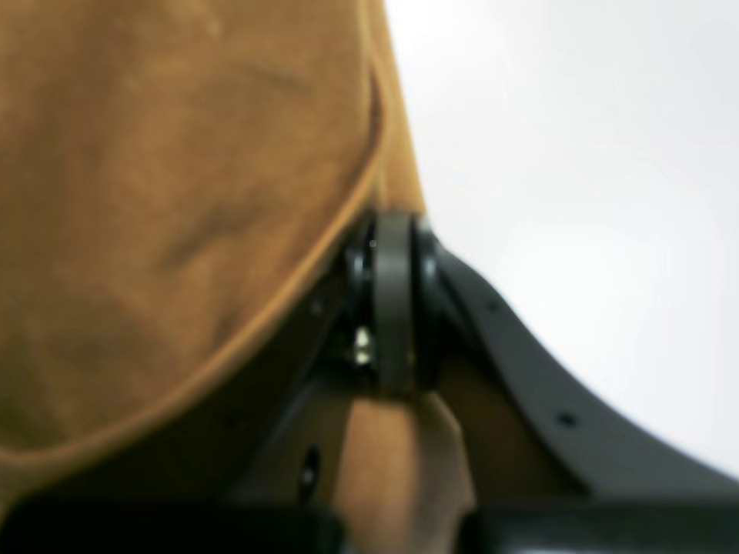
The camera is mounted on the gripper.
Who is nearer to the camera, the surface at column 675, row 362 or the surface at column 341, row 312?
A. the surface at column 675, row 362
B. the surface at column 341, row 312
B.
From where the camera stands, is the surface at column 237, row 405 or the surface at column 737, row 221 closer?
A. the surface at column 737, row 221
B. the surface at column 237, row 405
B.
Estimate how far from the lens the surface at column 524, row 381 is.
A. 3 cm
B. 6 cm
B.
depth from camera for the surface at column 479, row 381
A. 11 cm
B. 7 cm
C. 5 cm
B.
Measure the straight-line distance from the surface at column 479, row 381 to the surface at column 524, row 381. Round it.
1 cm
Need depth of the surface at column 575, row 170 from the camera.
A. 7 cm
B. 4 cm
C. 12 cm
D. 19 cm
C.
